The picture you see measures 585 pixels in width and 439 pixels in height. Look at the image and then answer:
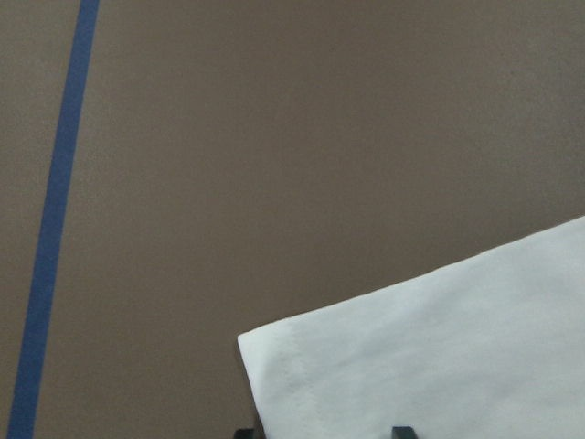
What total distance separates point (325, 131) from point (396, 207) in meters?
0.046

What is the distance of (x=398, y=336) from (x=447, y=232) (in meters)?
0.047

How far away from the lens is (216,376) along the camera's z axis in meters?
0.161

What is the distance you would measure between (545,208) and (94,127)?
0.654 feet

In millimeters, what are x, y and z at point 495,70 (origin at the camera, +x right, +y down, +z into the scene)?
(93, -69, 194)

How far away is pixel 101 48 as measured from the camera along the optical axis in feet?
0.684

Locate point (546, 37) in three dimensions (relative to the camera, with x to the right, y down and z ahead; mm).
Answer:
(119, -86, 198)

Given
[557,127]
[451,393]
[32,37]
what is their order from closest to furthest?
[451,393], [557,127], [32,37]

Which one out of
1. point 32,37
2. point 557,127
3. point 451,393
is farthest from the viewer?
point 32,37

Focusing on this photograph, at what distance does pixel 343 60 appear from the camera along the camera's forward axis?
200mm

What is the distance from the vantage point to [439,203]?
0.580ft

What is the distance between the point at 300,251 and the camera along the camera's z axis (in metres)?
0.174

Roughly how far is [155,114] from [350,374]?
0.462 feet

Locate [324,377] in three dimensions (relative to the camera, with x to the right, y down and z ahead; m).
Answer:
(0.012, 0.058, 0.159)

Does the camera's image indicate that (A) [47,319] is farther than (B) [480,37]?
No

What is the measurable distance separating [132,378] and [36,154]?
0.362 ft

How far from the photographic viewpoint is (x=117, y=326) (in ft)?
0.551

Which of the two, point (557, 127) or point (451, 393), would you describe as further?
point (557, 127)

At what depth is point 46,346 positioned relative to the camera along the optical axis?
167 millimetres

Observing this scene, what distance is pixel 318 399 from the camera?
15.6cm

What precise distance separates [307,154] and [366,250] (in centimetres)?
4.9

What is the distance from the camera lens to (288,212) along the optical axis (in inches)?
7.04
